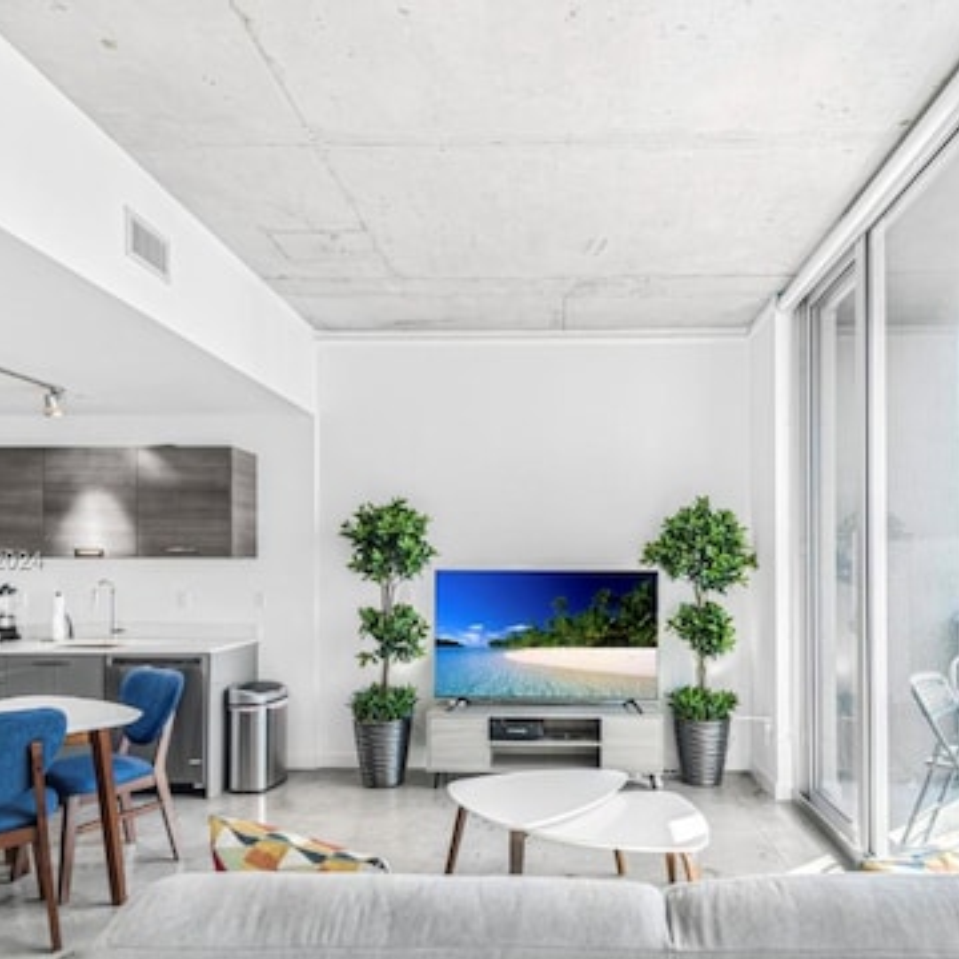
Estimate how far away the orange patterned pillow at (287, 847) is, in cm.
149.8
